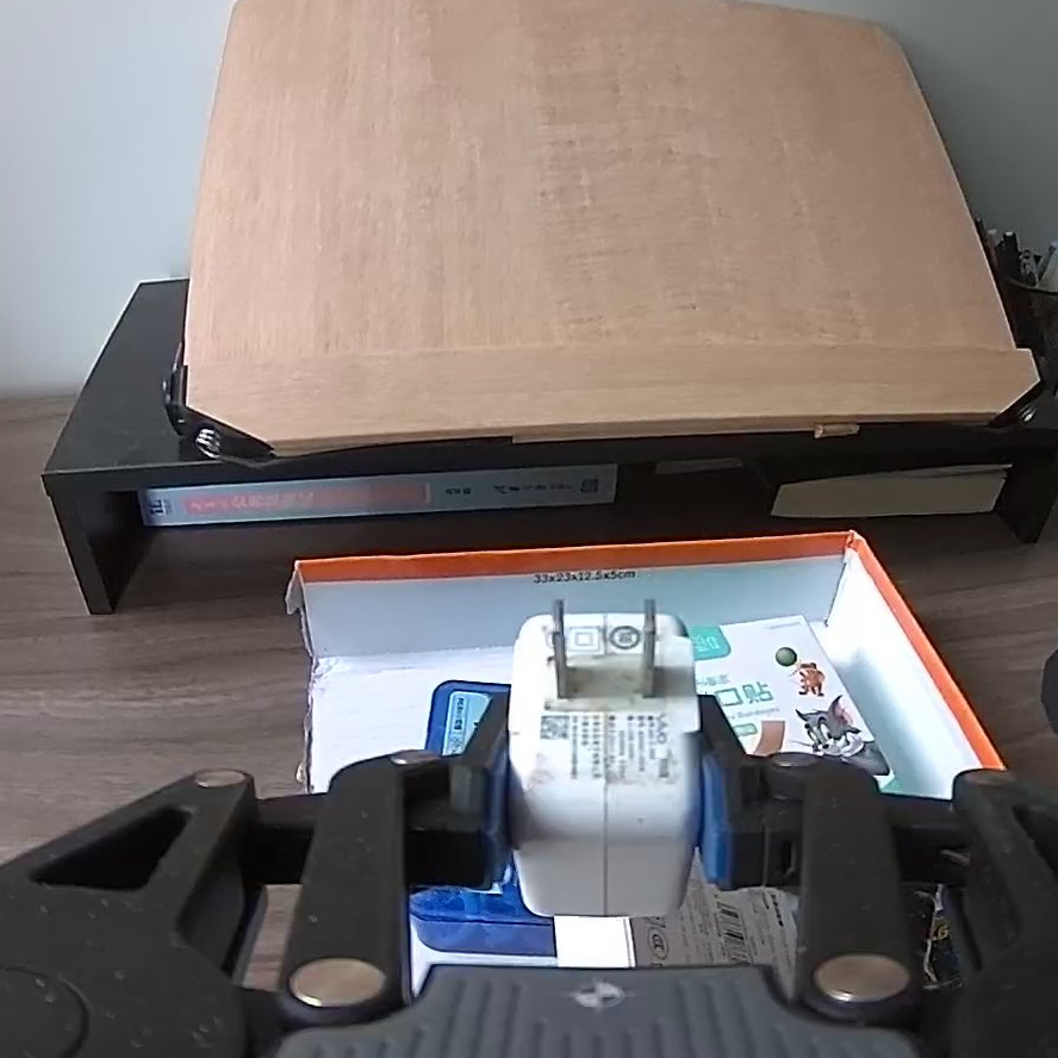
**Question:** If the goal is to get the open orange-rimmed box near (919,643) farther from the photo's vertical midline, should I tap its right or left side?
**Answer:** Left.

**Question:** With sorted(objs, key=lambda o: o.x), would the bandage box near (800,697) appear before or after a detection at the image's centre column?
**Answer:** After.

